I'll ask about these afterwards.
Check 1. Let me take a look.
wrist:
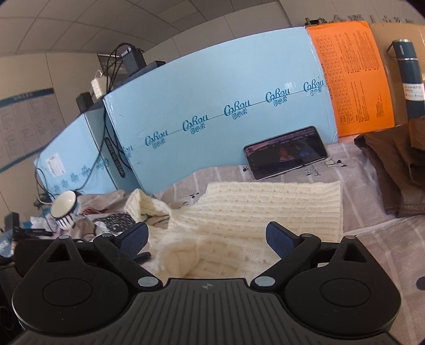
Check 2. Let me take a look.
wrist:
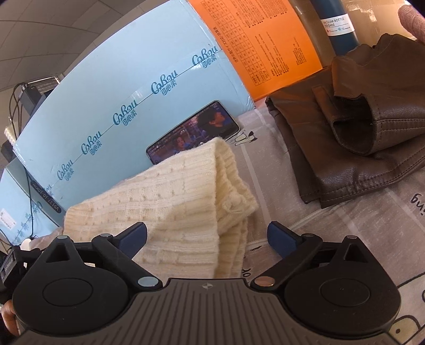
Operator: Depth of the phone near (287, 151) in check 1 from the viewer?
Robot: Somewhere near 370 millimeters.
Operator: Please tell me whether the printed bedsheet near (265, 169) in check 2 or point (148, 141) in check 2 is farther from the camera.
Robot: Probably point (148, 141) in check 2.
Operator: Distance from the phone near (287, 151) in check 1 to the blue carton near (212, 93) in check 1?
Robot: About 187 millimeters.
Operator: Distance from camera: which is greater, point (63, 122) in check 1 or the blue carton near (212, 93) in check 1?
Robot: Point (63, 122) in check 1, it's more distant.
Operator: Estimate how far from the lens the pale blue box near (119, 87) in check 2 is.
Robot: Estimated at 303 millimeters.
